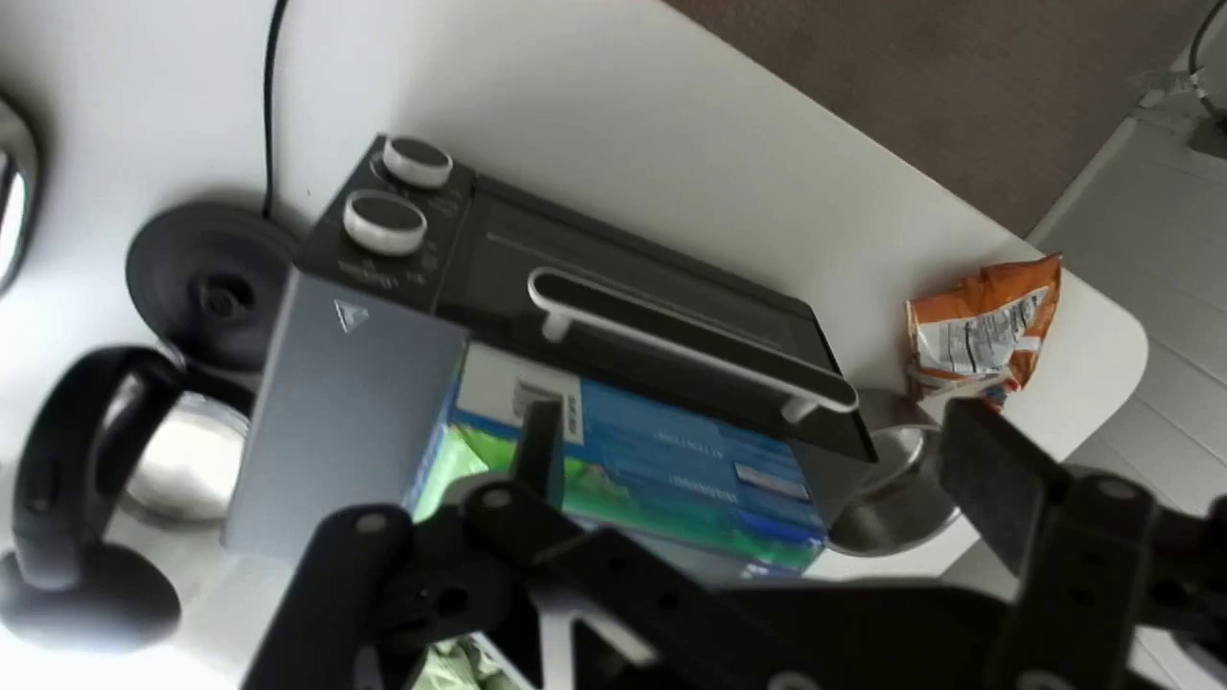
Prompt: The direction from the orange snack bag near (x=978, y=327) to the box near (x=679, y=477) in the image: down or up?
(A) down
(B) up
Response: (A)

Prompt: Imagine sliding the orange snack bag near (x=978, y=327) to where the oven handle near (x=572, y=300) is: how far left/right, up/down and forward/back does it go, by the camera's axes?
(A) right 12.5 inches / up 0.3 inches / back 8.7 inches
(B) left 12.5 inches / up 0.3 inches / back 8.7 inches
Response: (B)

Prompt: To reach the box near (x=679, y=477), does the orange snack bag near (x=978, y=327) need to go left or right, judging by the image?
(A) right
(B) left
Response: (B)

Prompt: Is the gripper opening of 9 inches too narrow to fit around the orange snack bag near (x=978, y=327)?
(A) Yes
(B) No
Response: (B)

